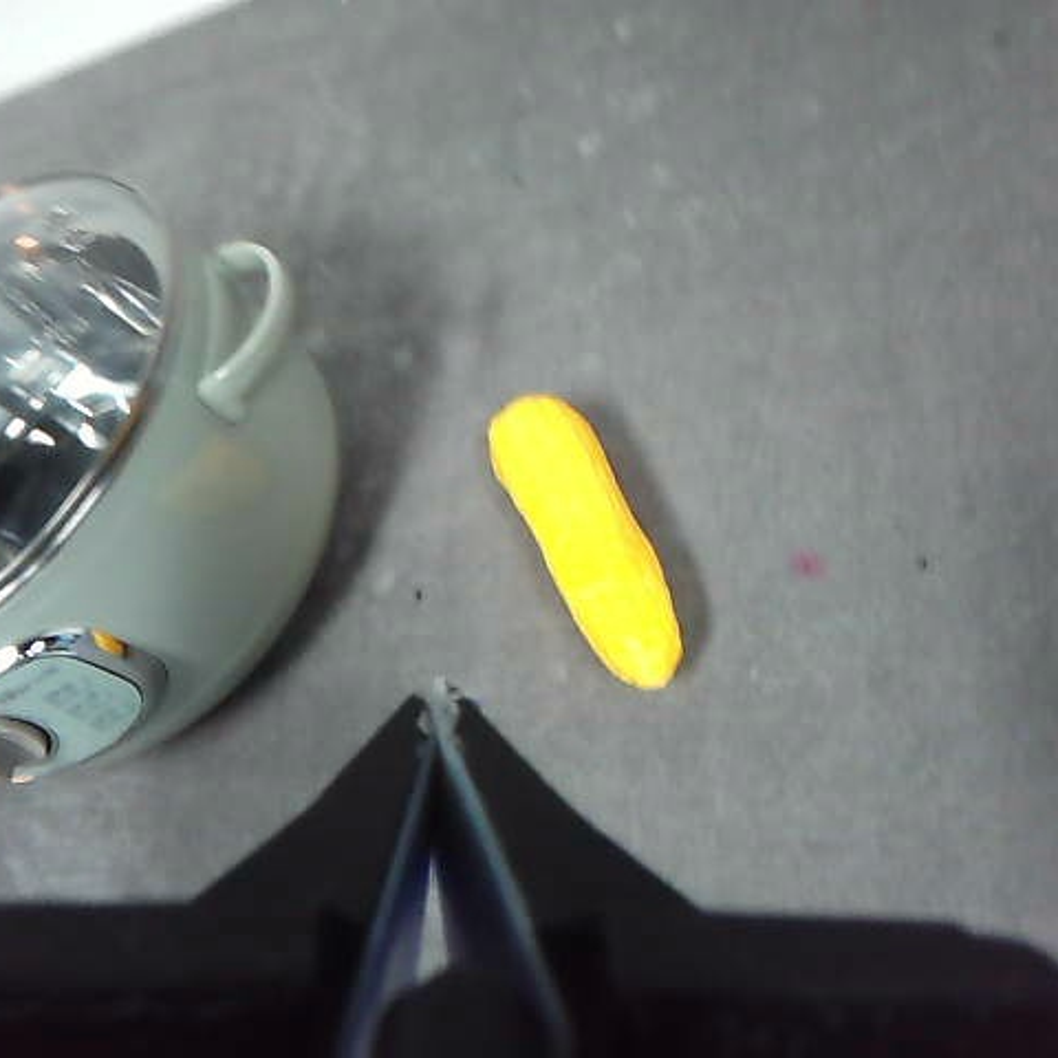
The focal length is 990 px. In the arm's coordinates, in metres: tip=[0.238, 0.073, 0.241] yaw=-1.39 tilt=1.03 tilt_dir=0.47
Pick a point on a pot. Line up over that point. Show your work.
Pot: at (243, 497)
Going straight down, the gripper lands at: (763, 993)
Gap right in the picture ≈ -0.155 m
Gap up in the picture ≈ 0.176 m
Picture right, in the arm's axes = (cos(yaw), sin(yaw)) = (cos(-1.39), sin(-1.39)) = (0.180, -0.984)
Picture up, in the arm's axes = (-sin(yaw), cos(yaw)) = (0.984, 0.180)
Move = gap right · picture right + gap up · picture up = -0.155 · (0.180, -0.984) + 0.176 · (0.984, 0.180) = (0.145, 0.184) m
Target = tip + move = (0.238, 0.073) + (0.145, 0.184) = (0.383, 0.257) m
Length of the move = √(0.145² + 0.184²) = 0.234 m
Lined up already (within 0.02 m)? 0.234 ≥ 0.02, so no
